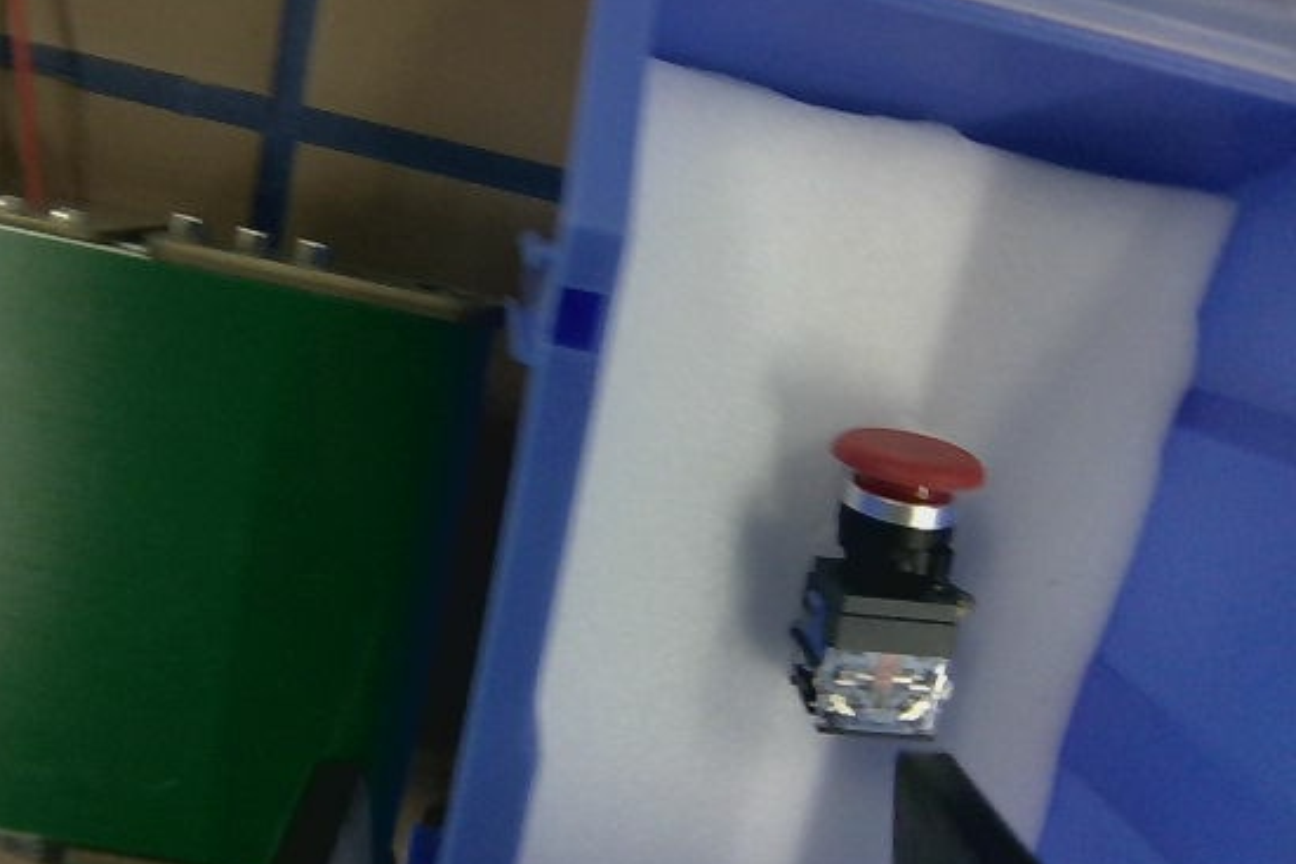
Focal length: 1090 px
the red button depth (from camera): 28.1 cm
